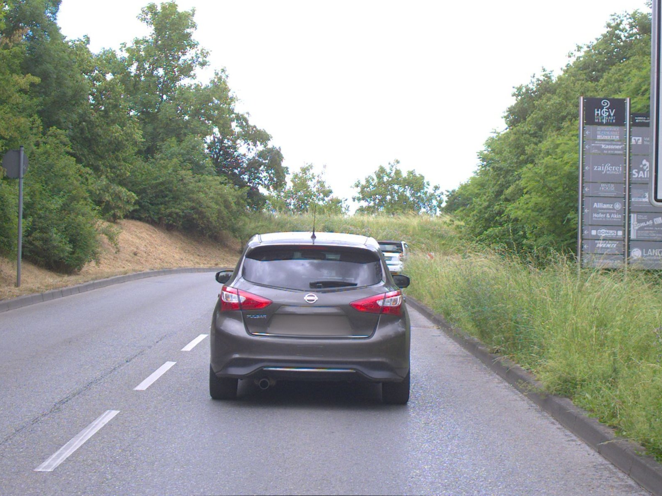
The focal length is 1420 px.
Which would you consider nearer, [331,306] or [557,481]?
[557,481]

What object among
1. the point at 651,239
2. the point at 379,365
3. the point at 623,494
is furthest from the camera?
the point at 651,239

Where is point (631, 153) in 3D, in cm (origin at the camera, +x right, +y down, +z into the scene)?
(443, -138, 2102)

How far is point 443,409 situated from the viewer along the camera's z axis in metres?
12.6

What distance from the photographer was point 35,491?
322 inches

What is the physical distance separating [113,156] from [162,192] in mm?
9782

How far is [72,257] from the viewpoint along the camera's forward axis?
37.7 meters

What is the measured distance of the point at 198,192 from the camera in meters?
60.5

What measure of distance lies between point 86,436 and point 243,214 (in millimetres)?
52675

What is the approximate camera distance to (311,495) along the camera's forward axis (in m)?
8.33

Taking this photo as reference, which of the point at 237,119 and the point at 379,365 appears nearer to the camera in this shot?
the point at 379,365

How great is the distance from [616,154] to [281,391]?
10.5 m

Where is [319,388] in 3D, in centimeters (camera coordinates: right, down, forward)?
(-10, 115, 1172)

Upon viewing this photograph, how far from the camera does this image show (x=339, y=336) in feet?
38.7

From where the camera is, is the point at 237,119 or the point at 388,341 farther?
the point at 237,119

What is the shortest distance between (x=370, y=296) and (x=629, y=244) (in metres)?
9.94

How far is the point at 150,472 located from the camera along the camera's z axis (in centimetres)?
893

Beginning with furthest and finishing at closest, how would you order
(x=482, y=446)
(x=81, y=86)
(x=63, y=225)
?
(x=81, y=86) → (x=63, y=225) → (x=482, y=446)

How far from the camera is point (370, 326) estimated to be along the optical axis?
11.8 meters

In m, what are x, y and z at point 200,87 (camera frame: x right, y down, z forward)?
(-6.20, -7.58, 67.25)

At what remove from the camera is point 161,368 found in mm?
15467

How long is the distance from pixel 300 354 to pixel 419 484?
9.95 feet

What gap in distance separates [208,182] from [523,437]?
51271mm
